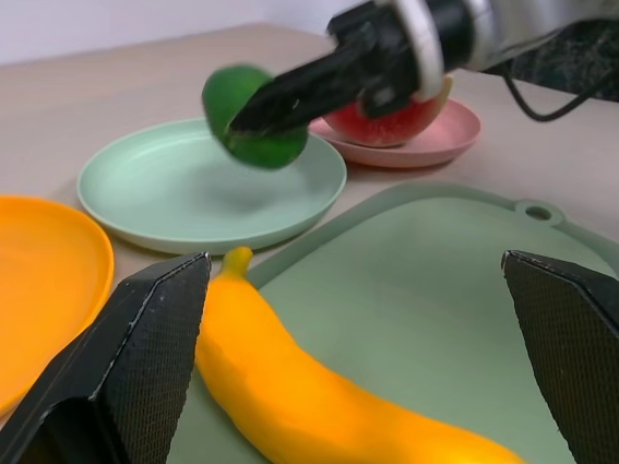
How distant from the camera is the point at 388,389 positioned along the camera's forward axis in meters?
0.19

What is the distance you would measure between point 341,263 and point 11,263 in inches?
7.66

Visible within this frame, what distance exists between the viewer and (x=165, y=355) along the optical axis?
0.245ft

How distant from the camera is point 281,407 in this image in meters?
0.15

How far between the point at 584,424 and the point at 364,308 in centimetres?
16.4

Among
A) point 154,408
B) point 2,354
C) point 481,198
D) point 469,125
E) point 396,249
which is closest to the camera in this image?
point 154,408

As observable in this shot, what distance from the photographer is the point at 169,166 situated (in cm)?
35.9

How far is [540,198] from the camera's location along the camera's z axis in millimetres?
342

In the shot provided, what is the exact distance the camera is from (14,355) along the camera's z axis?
0.20 meters

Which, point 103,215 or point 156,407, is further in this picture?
point 103,215

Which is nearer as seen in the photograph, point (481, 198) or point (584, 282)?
point (584, 282)

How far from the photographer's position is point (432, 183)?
1.165 feet

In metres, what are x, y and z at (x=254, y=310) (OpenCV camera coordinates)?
(-0.023, 0.034, 0.185)

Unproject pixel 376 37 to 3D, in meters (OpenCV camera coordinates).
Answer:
(0.035, -0.102, 0.223)

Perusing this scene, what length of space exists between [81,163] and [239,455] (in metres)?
0.30

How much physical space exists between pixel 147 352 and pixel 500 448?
0.13m

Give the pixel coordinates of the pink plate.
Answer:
[450, 141]

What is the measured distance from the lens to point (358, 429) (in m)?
0.14
